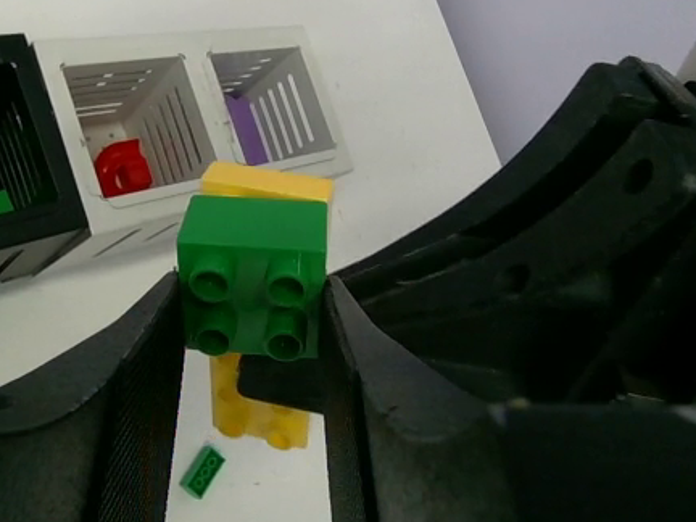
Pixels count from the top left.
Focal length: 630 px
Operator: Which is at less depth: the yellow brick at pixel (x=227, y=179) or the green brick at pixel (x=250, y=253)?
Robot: The green brick.
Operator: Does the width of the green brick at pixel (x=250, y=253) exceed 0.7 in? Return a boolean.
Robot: True
